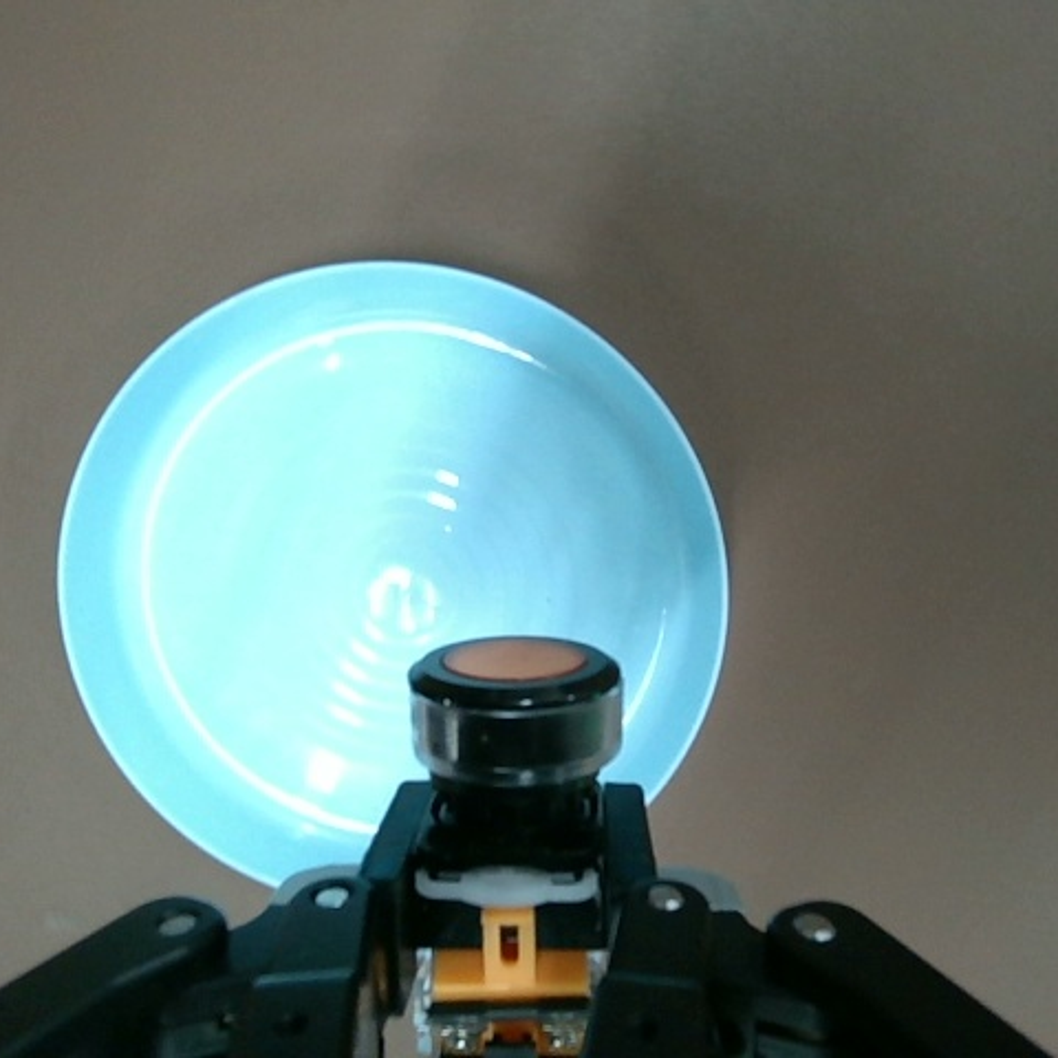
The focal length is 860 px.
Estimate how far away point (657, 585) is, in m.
0.251
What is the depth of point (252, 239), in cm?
23.7
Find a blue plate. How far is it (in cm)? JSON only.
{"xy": [380, 461], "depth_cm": 24.3}
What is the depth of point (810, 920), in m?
0.110
